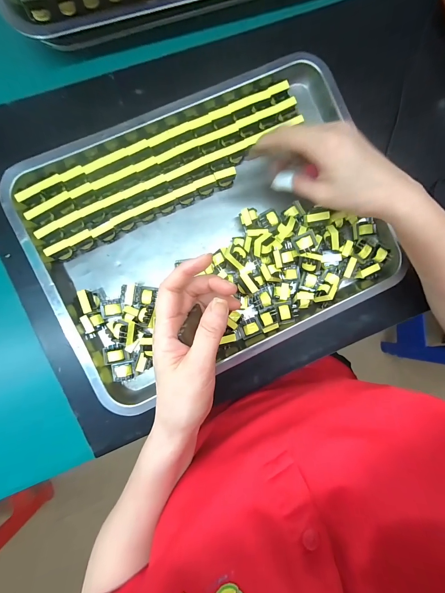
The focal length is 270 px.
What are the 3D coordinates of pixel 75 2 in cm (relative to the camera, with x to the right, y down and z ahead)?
(-14.3, -28.8, 27.5)

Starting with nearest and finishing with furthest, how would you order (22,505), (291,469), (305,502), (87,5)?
(305,502) < (291,469) < (87,5) < (22,505)

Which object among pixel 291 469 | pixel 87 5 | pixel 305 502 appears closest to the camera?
pixel 305 502

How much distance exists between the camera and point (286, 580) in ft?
0.508

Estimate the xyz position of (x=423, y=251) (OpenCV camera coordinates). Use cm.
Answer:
(19.8, -4.4, 25.2)

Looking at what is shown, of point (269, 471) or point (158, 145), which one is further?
point (158, 145)

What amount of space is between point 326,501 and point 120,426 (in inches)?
8.65

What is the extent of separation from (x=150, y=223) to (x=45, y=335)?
174mm

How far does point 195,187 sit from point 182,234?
0.055m

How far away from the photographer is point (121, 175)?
0.292 metres

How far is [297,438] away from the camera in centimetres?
22.0

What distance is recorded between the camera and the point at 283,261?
0.285 meters

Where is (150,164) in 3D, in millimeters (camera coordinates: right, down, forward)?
(-77, -142, 294)

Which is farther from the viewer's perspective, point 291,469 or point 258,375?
point 258,375

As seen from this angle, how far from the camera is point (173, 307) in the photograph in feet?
0.696

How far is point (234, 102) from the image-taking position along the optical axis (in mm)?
295

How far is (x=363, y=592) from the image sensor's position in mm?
133

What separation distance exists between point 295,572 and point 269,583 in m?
0.018

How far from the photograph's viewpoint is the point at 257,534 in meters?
0.182

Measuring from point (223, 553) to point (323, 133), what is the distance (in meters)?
0.328

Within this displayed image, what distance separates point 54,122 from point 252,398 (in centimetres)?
40.7

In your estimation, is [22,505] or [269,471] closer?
[269,471]

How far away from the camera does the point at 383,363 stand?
3.561 ft
